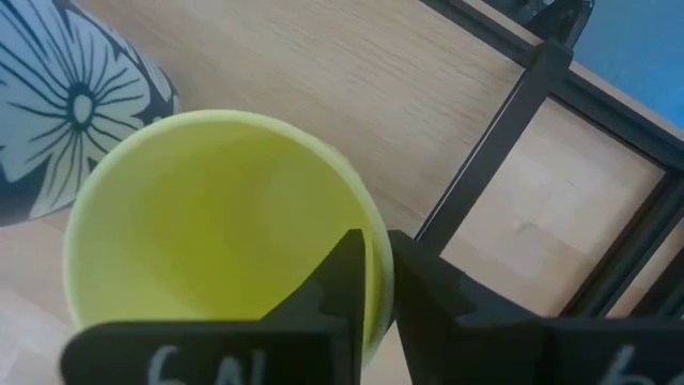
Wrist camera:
Is the yellow-green mug near [214, 235] left or right of the gripper, and by how much? Give it in cm. Answer in JSON. Count right as positive.
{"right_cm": -6.0}
In the approach direction, what's the distance between the fingertips and the yellow-green mug near [214, 235]? Give it in cm. Answer in JSON.
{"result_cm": 2.3}
